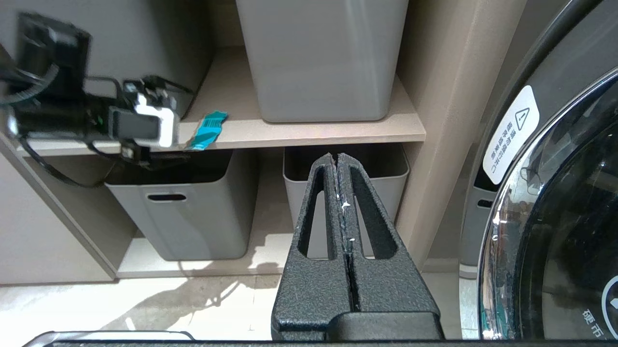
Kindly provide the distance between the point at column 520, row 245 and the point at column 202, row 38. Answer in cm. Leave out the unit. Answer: 71.2
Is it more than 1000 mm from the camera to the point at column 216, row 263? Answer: nope
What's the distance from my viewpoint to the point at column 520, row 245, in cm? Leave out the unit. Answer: 32.7
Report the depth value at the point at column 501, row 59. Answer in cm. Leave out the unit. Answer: 39.6
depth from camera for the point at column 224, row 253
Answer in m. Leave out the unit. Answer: 0.830
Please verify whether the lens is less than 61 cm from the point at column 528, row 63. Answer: yep
